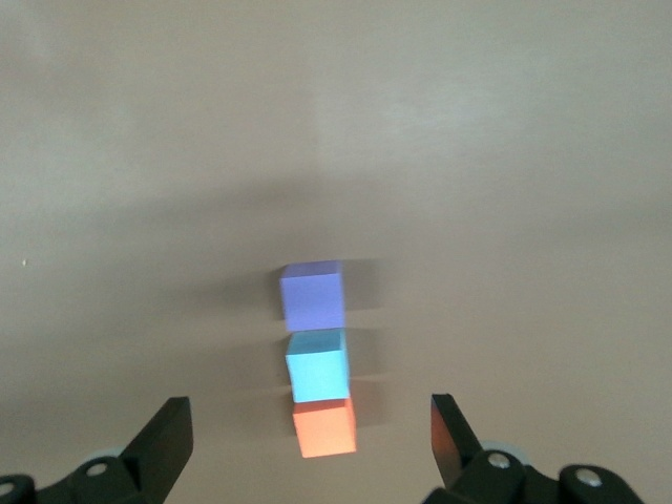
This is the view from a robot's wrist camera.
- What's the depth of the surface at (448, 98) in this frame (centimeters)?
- 42.8 centimeters, roughly.
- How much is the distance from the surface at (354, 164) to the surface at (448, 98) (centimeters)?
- 12.1 centimeters
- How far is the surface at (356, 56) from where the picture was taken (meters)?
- It's about 0.421 meters away.
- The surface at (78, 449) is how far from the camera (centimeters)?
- Its depth is about 55.5 centimeters.
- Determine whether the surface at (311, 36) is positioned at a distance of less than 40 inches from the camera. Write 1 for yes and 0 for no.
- 1
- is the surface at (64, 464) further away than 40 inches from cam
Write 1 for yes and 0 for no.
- 0
